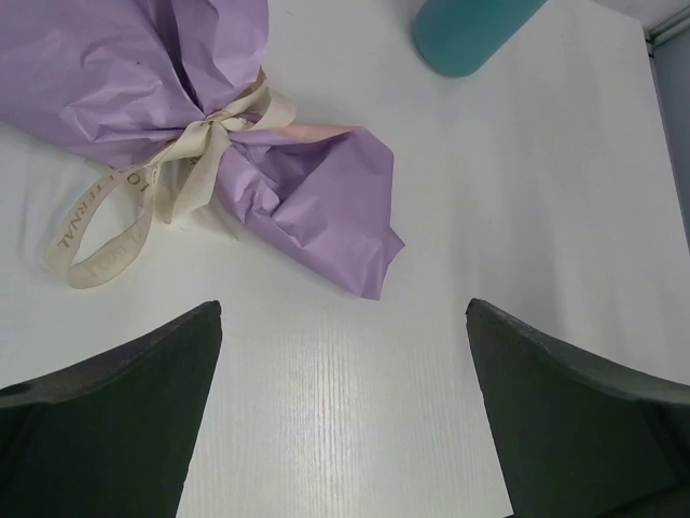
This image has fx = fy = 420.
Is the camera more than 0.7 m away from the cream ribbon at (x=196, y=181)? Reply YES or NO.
NO

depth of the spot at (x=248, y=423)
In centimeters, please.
The spot at (x=248, y=423) sits about 33.2 cm away.

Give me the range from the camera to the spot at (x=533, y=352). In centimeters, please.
Looks like 10.2 cm.

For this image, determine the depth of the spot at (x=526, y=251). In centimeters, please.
It's 49.5 cm away.

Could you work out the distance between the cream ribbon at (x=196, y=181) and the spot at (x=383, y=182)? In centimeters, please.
About 15.3 cm, straight-line.

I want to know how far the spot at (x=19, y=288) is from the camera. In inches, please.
I'd estimate 11.0 in.

